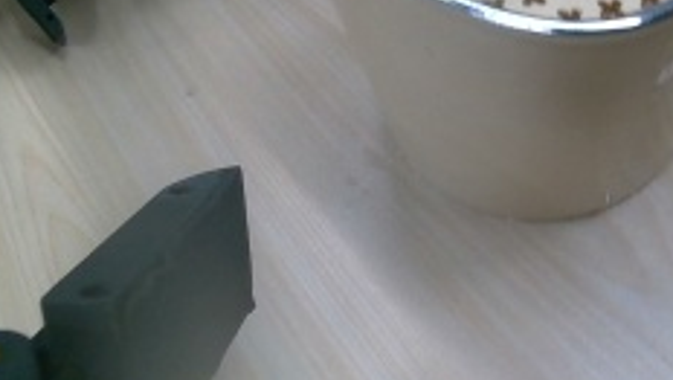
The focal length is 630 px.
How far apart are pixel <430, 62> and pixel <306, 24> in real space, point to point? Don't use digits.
Six inches

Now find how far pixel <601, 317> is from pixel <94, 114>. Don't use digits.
Ten inches

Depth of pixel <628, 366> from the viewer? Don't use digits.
Eight inches

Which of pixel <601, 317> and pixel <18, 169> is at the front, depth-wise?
Pixel <601, 317>

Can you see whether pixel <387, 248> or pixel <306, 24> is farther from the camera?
Pixel <306, 24>

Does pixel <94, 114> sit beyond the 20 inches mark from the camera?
No

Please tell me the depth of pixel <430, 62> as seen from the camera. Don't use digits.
Seven inches

